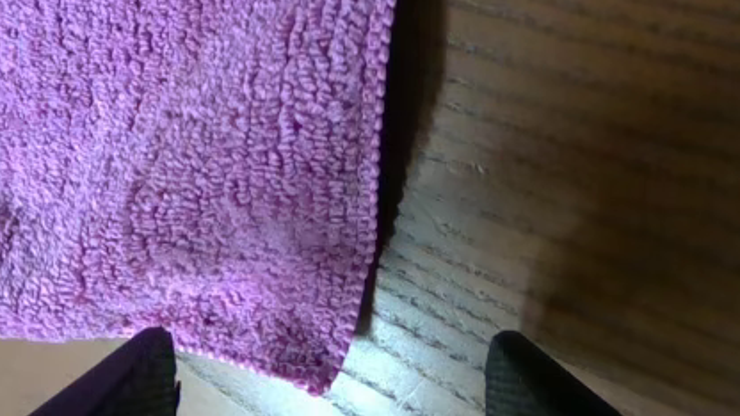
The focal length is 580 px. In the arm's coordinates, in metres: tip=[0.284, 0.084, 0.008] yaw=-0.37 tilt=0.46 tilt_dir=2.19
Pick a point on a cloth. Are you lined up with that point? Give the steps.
Cloth: pixel (77, 24)
Going straight down, the gripper lands at: (359, 333)
Gap right in the image ≈ -0.067 m
Gap up in the image ≈ 0.059 m
Image right, in the arm's axes = (cos(yaw), sin(yaw)) = (cos(-0.37), sin(-0.37)) = (0.932, -0.362)
Image up, in the arm's axes = (-sin(yaw), cos(yaw)) = (0.362, 0.932)
Move = gap right · image right + gap up · image up = -0.067 · (0.932, -0.362) + 0.059 · (0.362, 0.932) = (-0.041, 0.079) m
New position = tip + move = (0.284, 0.084) + (-0.041, 0.079) = (0.243, 0.163) m
Distance to move = √((-0.041)² + 0.079²) = 0.089 m
Lined up (within 0.02 m)? 0.089 ≥ 0.02, so no
